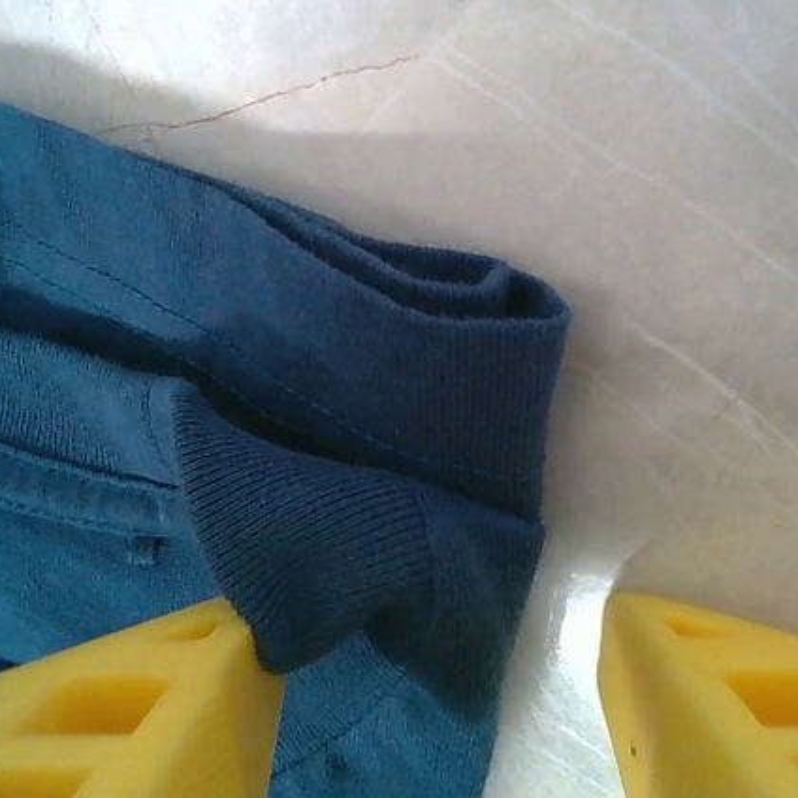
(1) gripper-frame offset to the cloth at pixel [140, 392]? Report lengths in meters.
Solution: left 0.043 metres, up 0.020 metres, forward 0.024 metres
